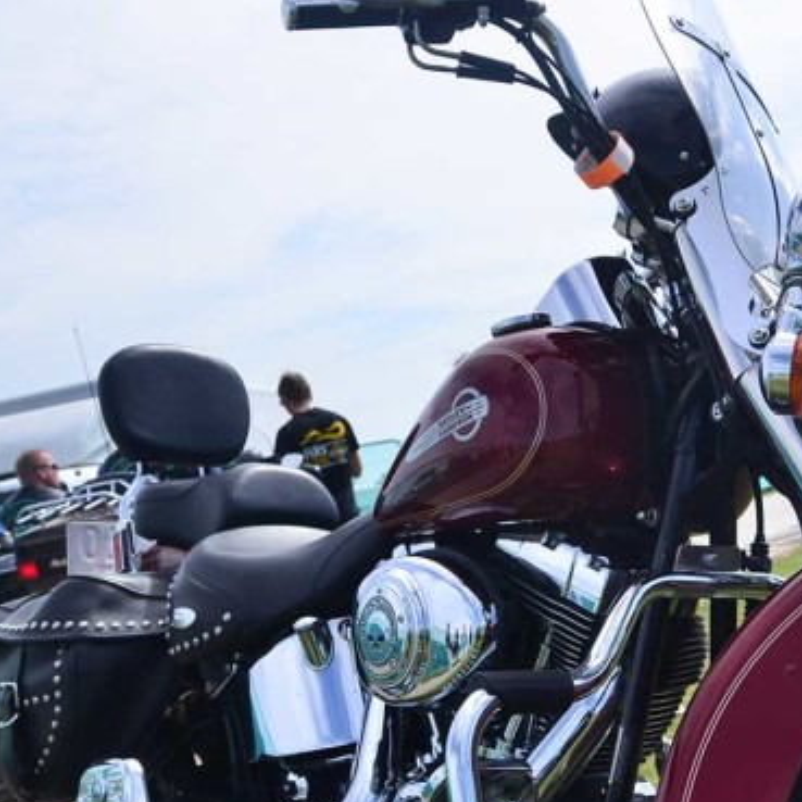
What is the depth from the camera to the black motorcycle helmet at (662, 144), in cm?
258.8
